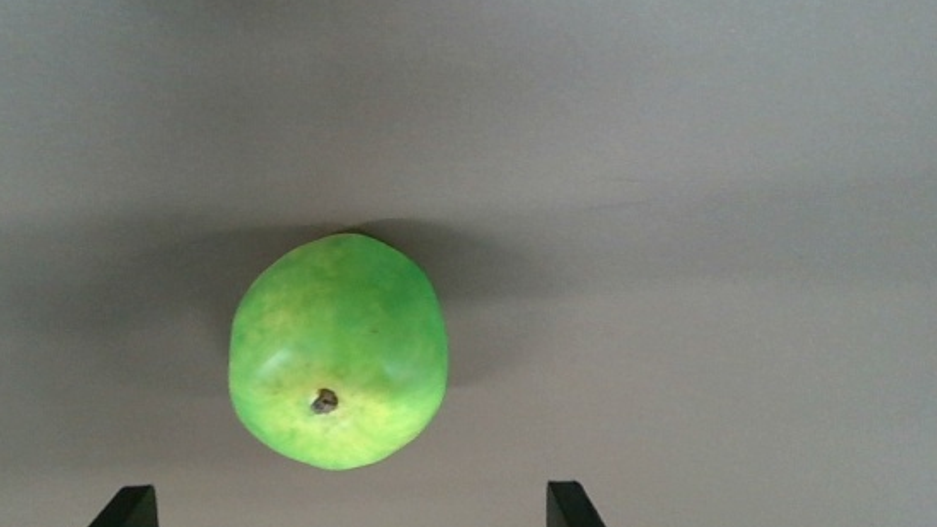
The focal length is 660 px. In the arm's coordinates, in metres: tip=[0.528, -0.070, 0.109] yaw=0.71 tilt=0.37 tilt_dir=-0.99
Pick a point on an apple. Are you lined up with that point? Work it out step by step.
Apple: at (338, 352)
Going straight down, the gripper lands at: (368, 370)
Error right in the picture ≈ -0.010 m
Error up in the picture ≈ 0.006 m
Picture right, in the arm's axes = (cos(yaw), sin(yaw)) = (cos(0.71), sin(0.71)) = (0.758, 0.652)
Picture up, in the arm's axes = (-sin(yaw), cos(yaw)) = (-0.652, 0.758)
Move = error right × picture right + error up × picture up = -0.010 × (0.758, 0.652) + 0.006 × (-0.652, 0.758) = (-0.011, -0.002) m
Target = tip + move = (0.528, -0.070) + (-0.011, -0.002) = (0.517, -0.072) m
Distance to move = √((-0.011)² + (-0.002)²) = 0.011 m
Lined up (within 0.02 m)? 0.011 < 0.02, so yes
